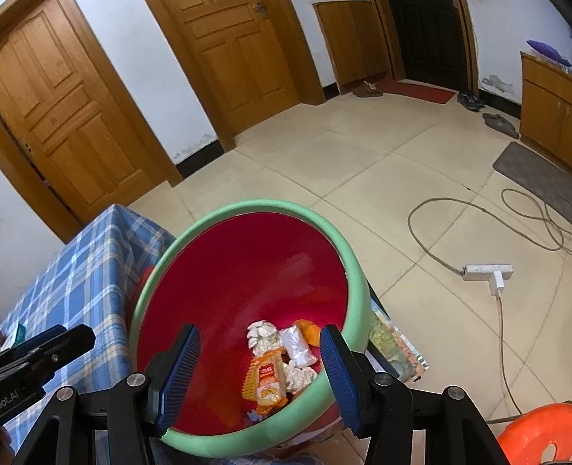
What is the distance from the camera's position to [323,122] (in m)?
1.68

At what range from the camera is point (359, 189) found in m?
1.09

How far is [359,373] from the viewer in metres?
0.08

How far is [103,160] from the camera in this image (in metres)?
1.48

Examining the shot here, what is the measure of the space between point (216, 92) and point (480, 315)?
6.625 ft

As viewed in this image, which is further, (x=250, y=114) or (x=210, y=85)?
(x=250, y=114)

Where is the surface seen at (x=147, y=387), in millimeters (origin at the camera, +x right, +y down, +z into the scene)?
(-43, 48, 62)

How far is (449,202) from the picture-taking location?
0.89m

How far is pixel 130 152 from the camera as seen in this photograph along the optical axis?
1556mm

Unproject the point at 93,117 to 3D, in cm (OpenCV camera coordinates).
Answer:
(-127.3, -84.5, 127.6)

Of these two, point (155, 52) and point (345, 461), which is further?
point (155, 52)

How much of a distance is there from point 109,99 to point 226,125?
93.1cm

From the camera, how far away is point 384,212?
95.1cm

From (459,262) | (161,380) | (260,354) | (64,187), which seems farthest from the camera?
(64,187)

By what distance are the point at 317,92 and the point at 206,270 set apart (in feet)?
6.71

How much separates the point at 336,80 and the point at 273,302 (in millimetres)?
2195

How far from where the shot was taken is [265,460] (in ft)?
0.63

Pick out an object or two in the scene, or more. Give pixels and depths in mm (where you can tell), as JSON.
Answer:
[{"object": "clear plastic wrapper", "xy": [297, 346]}, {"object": "orange scrap", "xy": [307, 327], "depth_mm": 393}, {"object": "rice cracker packet", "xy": [268, 380], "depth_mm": 320}, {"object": "orange plastic stool", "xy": [548, 436]}]
